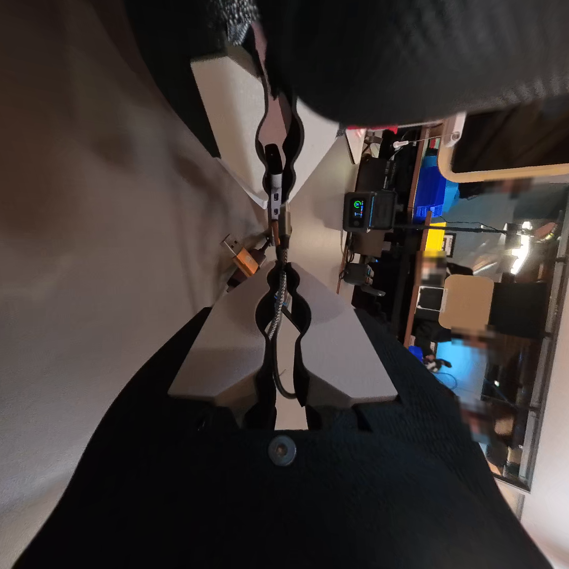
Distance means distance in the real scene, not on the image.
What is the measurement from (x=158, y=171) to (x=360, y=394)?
0.157 m

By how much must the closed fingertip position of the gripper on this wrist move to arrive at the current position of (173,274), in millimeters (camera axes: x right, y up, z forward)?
(-75, -7, 10)

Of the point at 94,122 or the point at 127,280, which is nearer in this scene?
the point at 94,122

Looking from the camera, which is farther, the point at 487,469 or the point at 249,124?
the point at 249,124

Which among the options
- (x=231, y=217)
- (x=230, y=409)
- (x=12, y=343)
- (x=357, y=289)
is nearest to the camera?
(x=230, y=409)

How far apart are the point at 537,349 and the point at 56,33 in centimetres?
440.5

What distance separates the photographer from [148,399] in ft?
0.209

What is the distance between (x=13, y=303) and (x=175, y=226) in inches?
3.37

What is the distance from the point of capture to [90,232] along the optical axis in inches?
4.63

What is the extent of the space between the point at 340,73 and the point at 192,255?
0.500 ft

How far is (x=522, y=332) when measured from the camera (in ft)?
4.022

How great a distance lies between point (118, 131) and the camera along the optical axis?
0.122 metres

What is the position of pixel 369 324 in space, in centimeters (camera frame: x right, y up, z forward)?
(3.2, -1.5, 8.8)

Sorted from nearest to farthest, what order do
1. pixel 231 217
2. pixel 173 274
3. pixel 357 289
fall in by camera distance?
pixel 173 274
pixel 231 217
pixel 357 289

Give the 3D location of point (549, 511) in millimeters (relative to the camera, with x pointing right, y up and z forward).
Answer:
(3020, -2591, 2719)

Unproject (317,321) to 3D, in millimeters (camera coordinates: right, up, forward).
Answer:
(12, -14, 90)

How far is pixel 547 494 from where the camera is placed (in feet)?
8.981

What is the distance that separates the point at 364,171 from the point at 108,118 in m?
0.614

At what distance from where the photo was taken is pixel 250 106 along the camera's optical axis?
10.0 centimetres

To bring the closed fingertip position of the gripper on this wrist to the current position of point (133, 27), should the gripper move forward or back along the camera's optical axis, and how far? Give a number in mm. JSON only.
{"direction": "back", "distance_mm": 82}

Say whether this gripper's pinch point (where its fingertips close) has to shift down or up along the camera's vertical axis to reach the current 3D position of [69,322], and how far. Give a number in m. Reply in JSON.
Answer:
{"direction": "down", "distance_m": 0.032}

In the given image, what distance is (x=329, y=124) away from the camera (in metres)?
0.117

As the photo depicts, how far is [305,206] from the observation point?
324 millimetres

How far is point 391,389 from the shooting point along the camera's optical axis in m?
0.066

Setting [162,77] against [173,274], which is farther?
[173,274]

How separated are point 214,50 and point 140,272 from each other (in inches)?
4.48

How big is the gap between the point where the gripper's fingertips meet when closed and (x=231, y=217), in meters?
0.080
